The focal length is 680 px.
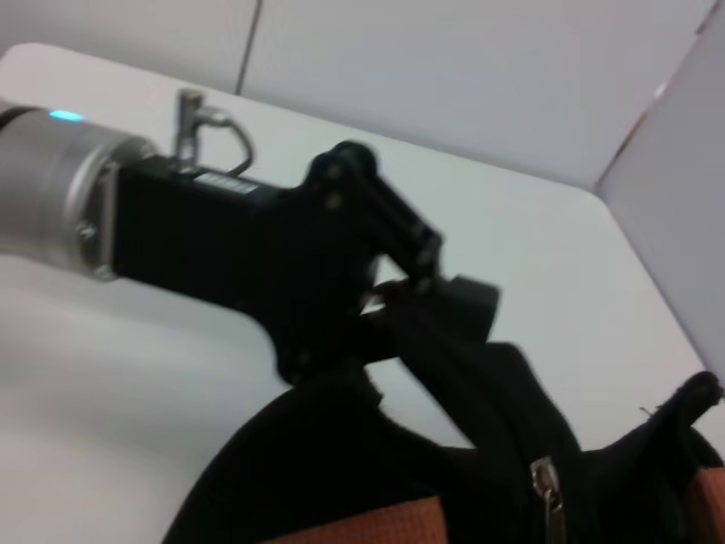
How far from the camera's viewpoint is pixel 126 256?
0.861ft

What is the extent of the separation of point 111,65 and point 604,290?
482 mm

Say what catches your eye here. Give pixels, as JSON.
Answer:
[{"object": "zipper", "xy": [546, 482]}]

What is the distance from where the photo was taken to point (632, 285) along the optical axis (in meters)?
0.64

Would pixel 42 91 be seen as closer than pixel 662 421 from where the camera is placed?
No

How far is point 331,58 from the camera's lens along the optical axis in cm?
64.6

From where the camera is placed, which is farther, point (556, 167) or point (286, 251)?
point (556, 167)

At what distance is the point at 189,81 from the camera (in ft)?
2.13

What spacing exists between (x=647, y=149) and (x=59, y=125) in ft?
1.99

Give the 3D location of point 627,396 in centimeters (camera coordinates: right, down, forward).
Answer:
(19.0, 9.0, 51.0)

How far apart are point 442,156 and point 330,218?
482 mm

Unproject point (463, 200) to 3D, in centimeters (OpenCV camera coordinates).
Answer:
(8.9, -7.0, 65.2)

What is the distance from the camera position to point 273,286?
0.26 m

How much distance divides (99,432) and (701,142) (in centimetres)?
56.2

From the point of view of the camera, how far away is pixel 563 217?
27.49 inches

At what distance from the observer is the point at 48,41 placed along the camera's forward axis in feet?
2.02

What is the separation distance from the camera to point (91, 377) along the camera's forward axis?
36.3 centimetres

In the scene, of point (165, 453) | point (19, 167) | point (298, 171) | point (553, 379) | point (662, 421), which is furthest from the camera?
point (298, 171)
